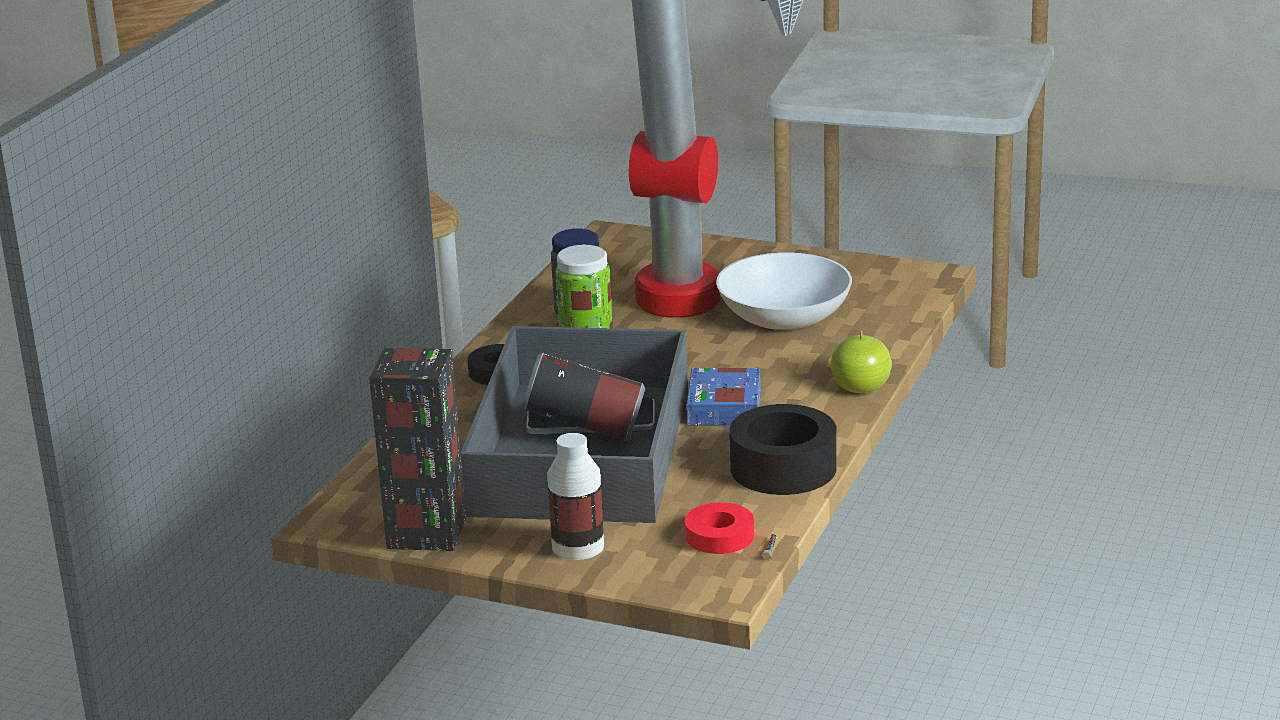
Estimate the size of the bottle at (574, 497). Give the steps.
Real span ≈ 13.1 cm
Edge pixels: (571, 433), (578, 559)
Span in pixels = √((578 − 571)² + (559 − 433)²) = 126 px
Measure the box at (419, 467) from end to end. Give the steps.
Real span ≈ 20.9 cm
Edge pixels: (409, 348), (426, 549)
Span in pixels = √((426 − 409)² + (549 − 348)²) = 202 px
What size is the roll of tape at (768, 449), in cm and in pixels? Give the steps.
Real span ≈ 11.1 cm
Edge pixels: (730, 449), (836, 449)
Span in pixels = 836 − 730 = 106 px
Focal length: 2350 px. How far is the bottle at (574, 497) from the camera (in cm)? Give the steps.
Depth = focal length × real span ÷ span in pixels = 2350 × 13.1 ÷ 126 = 244.3 cm
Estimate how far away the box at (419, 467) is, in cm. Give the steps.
Depth = focal length × real span ÷ span in pixels = 2350 × 20.9 ÷ 202 = 243.1 cm
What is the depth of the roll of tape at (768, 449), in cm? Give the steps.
Depth = focal length × real span ÷ span in pixels = 2350 × 11.1 ÷ 106 = 246.1 cm
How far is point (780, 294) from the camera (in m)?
2.887
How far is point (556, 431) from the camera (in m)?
2.595
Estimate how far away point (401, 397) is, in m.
2.315
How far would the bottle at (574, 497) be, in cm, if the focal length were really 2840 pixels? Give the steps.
Depth = focal length × real span ÷ span in pixels = 2840 × 13.1 ÷ 126 = 295.3 cm
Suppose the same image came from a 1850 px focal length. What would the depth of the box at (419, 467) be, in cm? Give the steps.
Depth = focal length × real span ÷ span in pixels = 1850 × 20.9 ÷ 202 = 191.4 cm
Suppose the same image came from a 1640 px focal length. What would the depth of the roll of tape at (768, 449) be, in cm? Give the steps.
Depth = focal length × real span ÷ span in pixels = 1640 × 11.1 ÷ 106 = 171.7 cm
